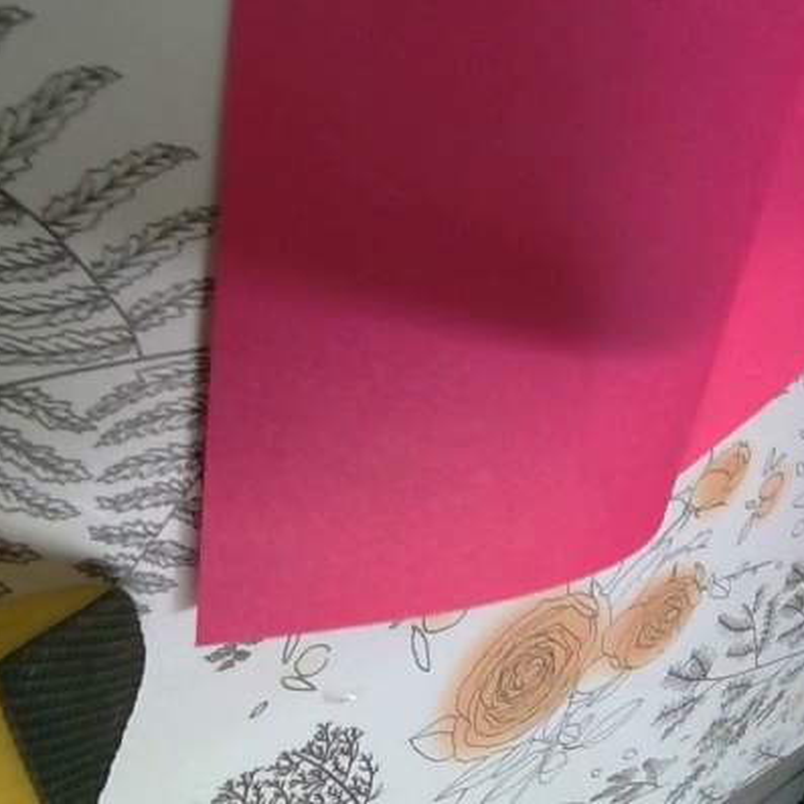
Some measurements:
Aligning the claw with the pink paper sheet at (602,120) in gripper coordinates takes 1.4 cm right and 5.1 cm up.
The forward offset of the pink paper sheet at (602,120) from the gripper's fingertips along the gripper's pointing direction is 3.1 cm.
